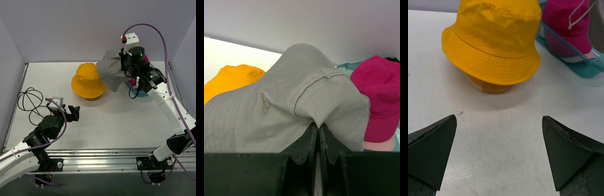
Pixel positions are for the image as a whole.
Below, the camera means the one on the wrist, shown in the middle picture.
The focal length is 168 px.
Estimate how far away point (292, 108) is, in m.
0.143
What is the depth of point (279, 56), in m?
0.638
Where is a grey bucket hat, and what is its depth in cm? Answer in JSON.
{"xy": [281, 111], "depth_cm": 15.6}
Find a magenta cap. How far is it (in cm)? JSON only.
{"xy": [383, 94], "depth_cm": 42.9}
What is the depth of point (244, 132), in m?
0.167
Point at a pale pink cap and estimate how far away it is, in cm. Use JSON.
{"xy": [379, 146], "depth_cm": 48.9}
